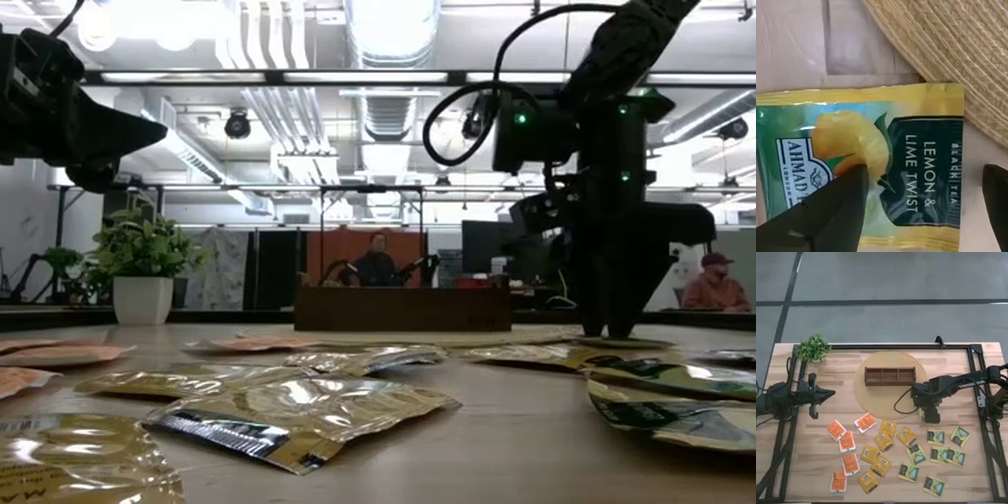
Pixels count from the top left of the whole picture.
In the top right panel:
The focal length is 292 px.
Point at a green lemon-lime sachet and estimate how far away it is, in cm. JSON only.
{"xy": [878, 173], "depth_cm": 10.3}
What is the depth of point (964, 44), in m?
0.096
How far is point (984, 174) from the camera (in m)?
0.105
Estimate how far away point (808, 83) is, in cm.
10.0
